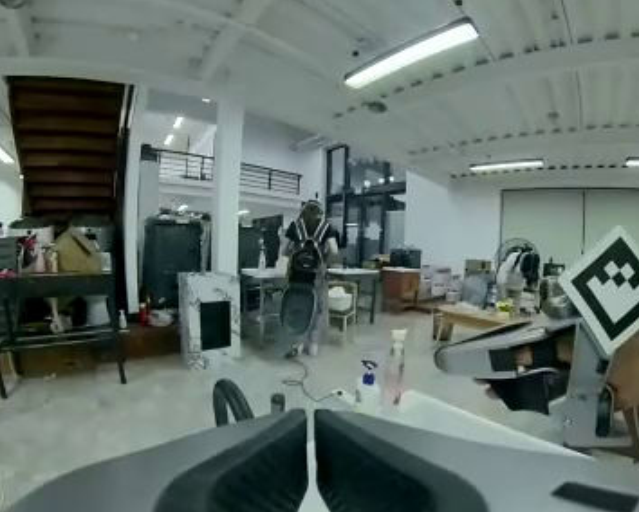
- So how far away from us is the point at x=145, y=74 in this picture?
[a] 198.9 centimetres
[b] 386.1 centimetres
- a
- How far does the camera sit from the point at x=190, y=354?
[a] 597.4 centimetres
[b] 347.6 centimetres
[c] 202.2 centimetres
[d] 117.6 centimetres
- c
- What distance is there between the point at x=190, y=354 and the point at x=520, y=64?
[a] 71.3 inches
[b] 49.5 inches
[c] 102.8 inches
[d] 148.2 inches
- d
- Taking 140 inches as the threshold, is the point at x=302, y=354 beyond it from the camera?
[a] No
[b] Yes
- a
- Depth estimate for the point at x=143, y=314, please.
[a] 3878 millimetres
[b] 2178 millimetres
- b
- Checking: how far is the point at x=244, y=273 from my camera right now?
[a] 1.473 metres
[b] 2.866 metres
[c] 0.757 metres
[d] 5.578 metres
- b
